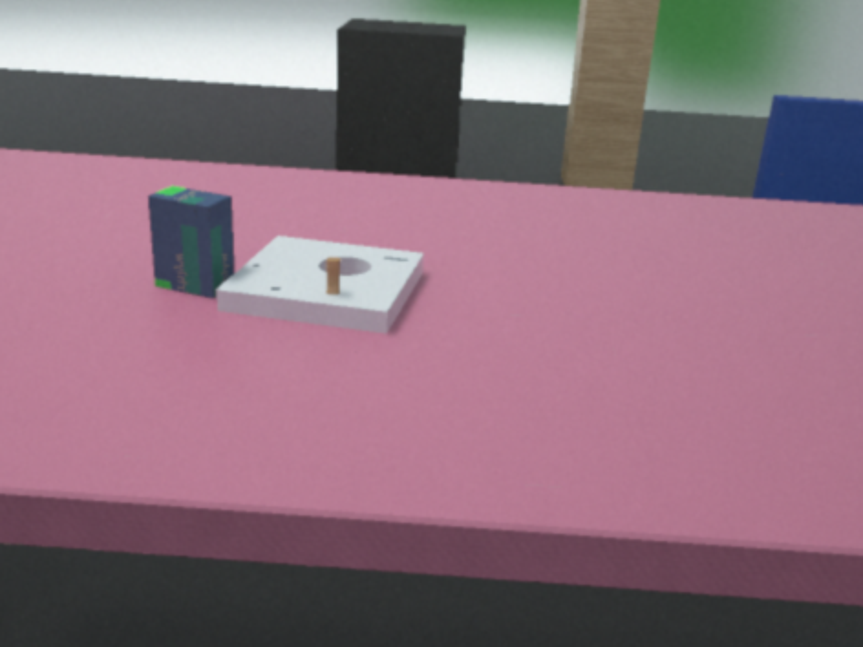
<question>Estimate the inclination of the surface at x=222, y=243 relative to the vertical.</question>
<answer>0 degrees</answer>
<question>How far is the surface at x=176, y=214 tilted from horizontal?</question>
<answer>90 degrees</answer>
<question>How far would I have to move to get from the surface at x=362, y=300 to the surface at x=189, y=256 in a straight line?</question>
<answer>4.6 in</answer>
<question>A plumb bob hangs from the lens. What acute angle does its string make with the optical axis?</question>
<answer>65 degrees</answer>
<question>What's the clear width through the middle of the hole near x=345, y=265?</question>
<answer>1.4 in</answer>
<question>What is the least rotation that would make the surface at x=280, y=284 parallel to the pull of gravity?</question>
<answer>89 degrees</answer>
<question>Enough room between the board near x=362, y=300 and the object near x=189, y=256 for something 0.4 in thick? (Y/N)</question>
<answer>N</answer>
